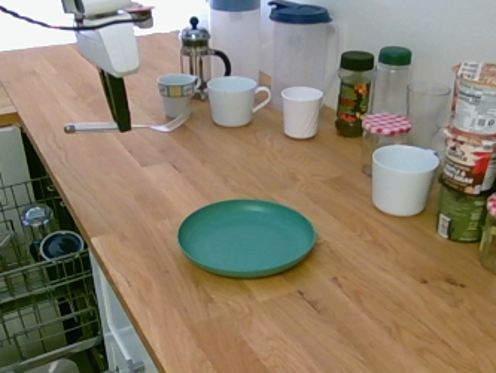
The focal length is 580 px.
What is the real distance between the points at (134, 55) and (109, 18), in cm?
5.4
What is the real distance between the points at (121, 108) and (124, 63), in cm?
11.6
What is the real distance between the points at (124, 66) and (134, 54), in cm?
2.1
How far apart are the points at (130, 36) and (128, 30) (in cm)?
0.7
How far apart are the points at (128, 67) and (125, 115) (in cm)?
12.2
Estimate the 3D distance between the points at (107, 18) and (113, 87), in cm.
12.0
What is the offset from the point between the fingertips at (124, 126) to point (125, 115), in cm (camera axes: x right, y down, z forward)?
0.6, -1.2, -1.9
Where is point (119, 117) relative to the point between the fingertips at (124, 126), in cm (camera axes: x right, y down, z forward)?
-0.2, -0.9, -2.3
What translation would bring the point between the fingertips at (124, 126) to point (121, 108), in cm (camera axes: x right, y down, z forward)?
0.2, -2.1, -2.9
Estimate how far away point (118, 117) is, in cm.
87.4
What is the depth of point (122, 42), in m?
0.751
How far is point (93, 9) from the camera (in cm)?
73.0
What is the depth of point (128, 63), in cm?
76.3
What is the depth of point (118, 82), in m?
0.844
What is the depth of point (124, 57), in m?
0.758
